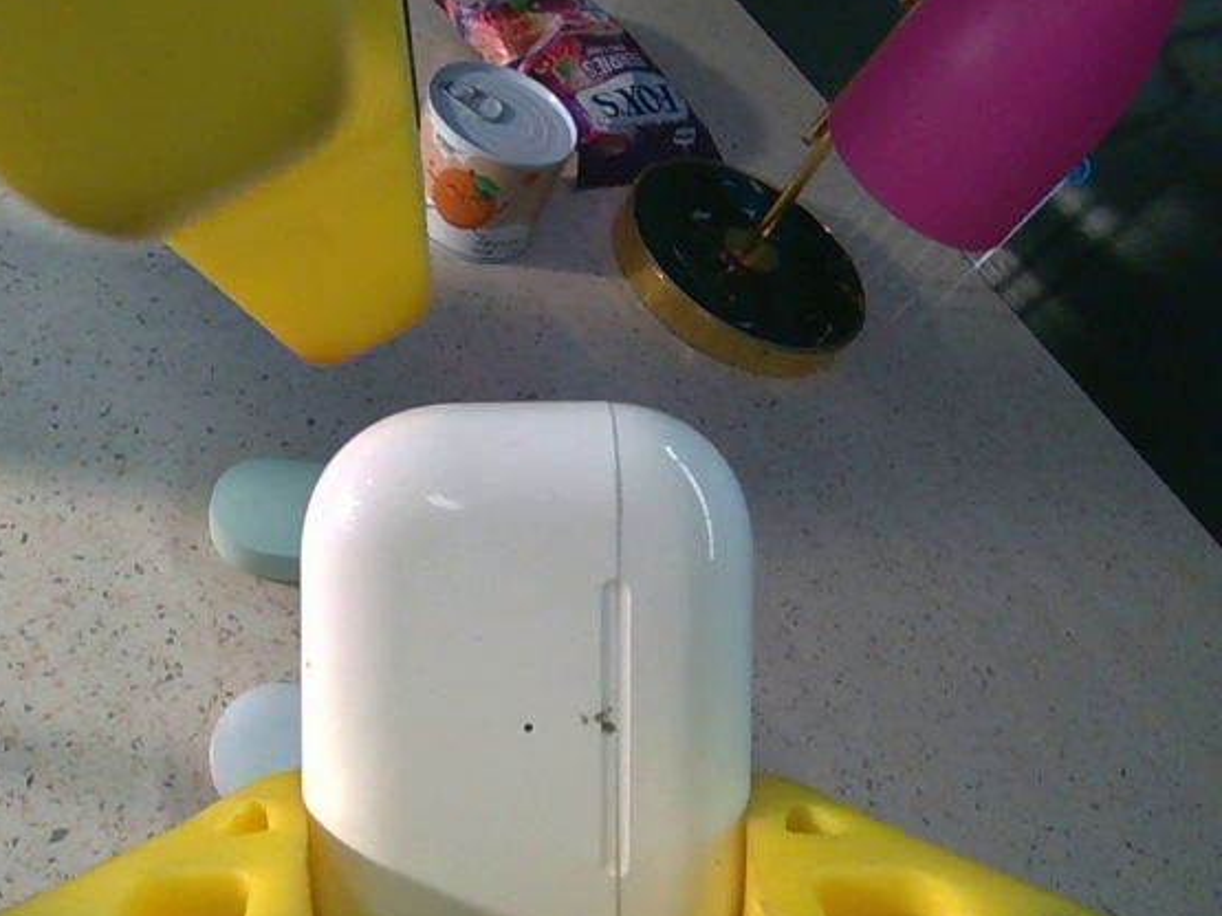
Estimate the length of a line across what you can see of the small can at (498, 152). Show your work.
True size ≈ 9.4 cm
Edge pixels: (498, 67), (498, 260)
Size in pixels = 260 − 67 = 193 px
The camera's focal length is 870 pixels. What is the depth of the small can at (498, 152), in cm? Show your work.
Distance from the camera = focal length × true size ÷ size in pixels = 870 × 9.4 ÷ 193 = 42.4 cm
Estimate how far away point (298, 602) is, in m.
0.313
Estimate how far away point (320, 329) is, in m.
0.104
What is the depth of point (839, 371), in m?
0.497
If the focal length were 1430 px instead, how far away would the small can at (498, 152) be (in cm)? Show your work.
Distance from the camera = focal length × true size ÷ size in pixels = 1430 × 9.4 ÷ 193 = 69.6 cm
